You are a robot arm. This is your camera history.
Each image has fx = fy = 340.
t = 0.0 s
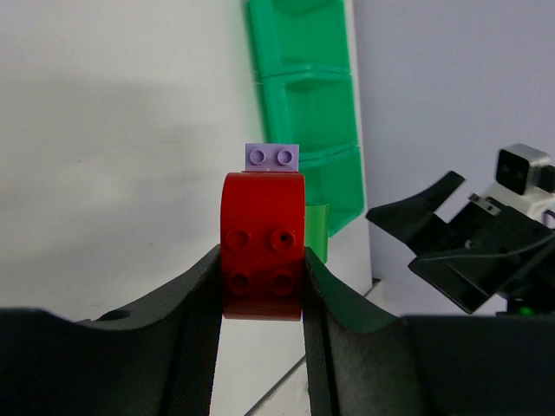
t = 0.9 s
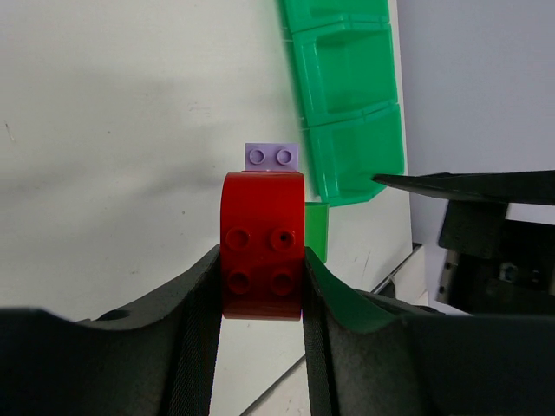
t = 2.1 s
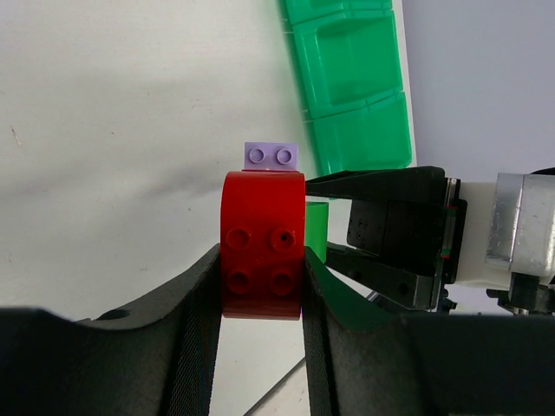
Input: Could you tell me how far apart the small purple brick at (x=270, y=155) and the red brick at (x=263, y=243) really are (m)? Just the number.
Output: 0.082
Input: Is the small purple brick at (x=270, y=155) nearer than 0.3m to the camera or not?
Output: Yes
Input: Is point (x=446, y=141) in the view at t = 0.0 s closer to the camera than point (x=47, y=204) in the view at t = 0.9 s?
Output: No
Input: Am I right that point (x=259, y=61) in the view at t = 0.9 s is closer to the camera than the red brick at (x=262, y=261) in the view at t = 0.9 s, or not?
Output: No
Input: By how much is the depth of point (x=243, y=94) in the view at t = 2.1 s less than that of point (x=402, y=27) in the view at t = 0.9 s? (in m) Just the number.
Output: 0.327
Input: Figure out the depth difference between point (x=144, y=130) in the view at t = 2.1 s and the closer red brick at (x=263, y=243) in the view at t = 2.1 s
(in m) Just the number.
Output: 0.198
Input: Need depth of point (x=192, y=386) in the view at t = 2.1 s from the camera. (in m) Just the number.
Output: 0.089
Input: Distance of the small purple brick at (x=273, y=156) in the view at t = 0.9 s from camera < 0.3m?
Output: Yes
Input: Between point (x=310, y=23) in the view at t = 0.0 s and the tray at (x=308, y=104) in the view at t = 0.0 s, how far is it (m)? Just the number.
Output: 0.130
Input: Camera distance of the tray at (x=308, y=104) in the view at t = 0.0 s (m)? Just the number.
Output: 0.605
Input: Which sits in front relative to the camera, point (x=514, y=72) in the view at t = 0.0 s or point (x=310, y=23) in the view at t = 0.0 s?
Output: point (x=310, y=23) in the view at t = 0.0 s
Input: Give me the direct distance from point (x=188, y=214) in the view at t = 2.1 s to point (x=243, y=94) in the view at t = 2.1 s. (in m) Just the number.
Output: 0.161
